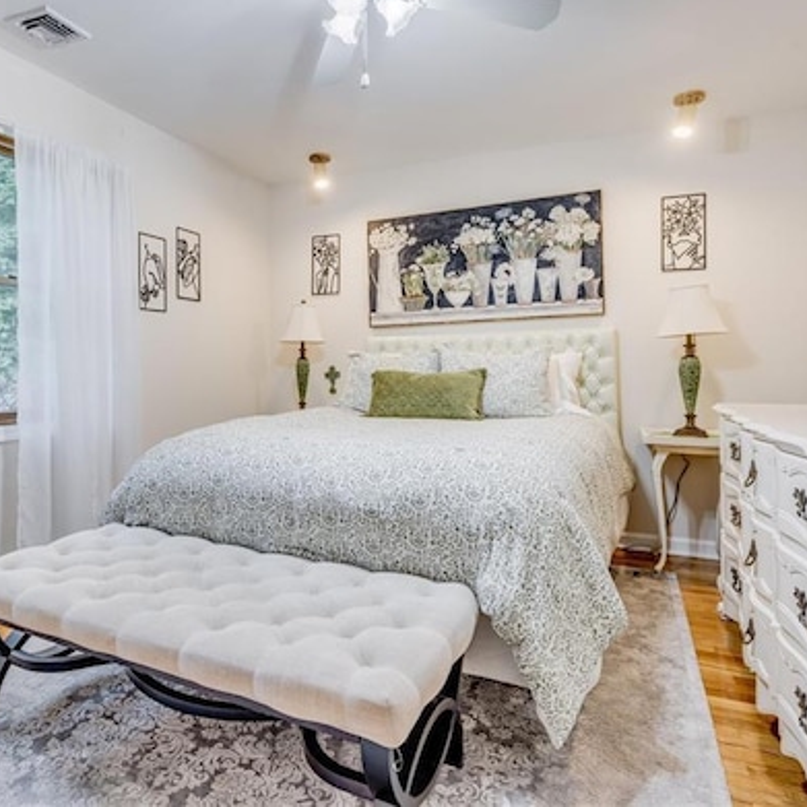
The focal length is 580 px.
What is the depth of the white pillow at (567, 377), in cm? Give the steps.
Opposite edges: (569, 349), (575, 413)
Real size ≈ 37.0 cm
Apparent size = √((575 - 569)² + (413 - 349)²) = 64 px
Distance from the camera = focal length × real size / apparent size = 580 × 37.0 / 64 = 335.3 cm
